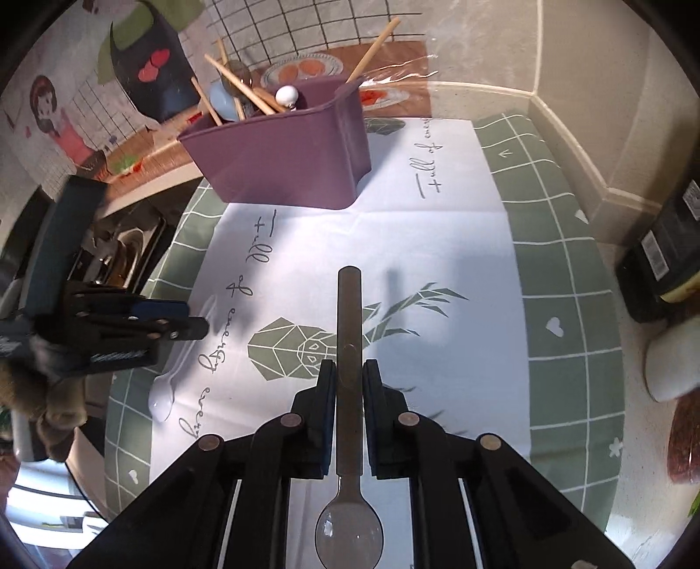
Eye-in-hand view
Which is the far one, the spot at pixel [350, 363] or the spot at pixel [207, 276]?
Answer: the spot at pixel [207, 276]
Which is the far one, the spot at pixel [456, 143] or the spot at pixel [390, 342]?
Answer: the spot at pixel [456, 143]
Which is the far one, the spot at pixel [275, 135] or the spot at pixel [374, 377]?
Answer: the spot at pixel [275, 135]
How far off is the spot at pixel [524, 327] from whoever took this picture? In m, please. A rough figure will do.
Answer: about 0.16 m
How far is the spot at pixel [207, 276] to the spot at pixel [456, 143]? In m, please. A rough figure will do.
Answer: about 0.31 m
Distance from the spot at pixel [374, 377] to the spot at pixel [275, 135]? In m, please. A rough figure will do.
Answer: about 0.19 m
